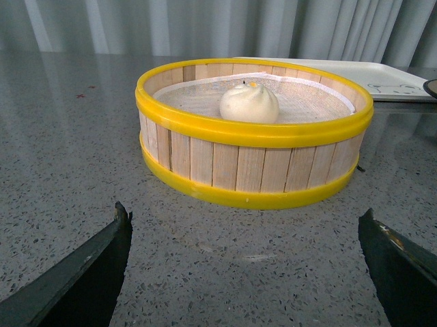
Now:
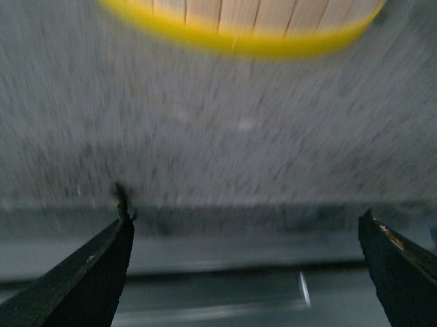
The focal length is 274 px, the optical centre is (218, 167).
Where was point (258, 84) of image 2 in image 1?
[268, 229]
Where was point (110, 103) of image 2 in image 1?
[158, 249]
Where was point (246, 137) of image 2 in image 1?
[260, 273]
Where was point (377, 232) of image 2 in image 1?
on the gripper
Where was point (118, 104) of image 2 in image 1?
[164, 250]
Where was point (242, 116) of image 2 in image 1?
[256, 255]
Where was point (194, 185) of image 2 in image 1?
[220, 316]
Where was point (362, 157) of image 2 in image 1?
[357, 287]
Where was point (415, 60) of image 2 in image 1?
[395, 200]
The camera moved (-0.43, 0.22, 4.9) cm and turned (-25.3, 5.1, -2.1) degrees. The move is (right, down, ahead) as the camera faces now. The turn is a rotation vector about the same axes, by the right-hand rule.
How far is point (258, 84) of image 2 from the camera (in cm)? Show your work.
Match in image 1: (268, 229)
Lens distortion: small
With the camera's turn undone = (268, 229) rotated by (25.3, -5.1, 2.1) degrees = (243, 107)
Shift in y = 107 - 84 = 23 px
Pixels from centre = 107 - 167 = -60 px
Depth = (focal length * move down - pixels from centre * move ahead) / shift = (274 * 0.22 - (-60) * 4.9) / 23 = (60.28 - (-294)) / 23 = 354.28 / 23 = 15.4 cm
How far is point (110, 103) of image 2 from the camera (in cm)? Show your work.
Match in image 1: (158, 249)
Lens distortion: small
With the camera's turn undone = (158, 249) rotated by (25.3, -5.1, 2.1) degrees = (133, 123)
Shift in x = 133 - 110 = 23 px
Pixels from centre = 133 - 218 = -85 px
Depth = (focal length * move right - pixels from centre * move ahead) / shift = (274 * (-0.43) - (-85) * 4.9) / 23 = (-117.82 - (-416.5)) / 23 = 298.68 / 23 = 13.0 cm
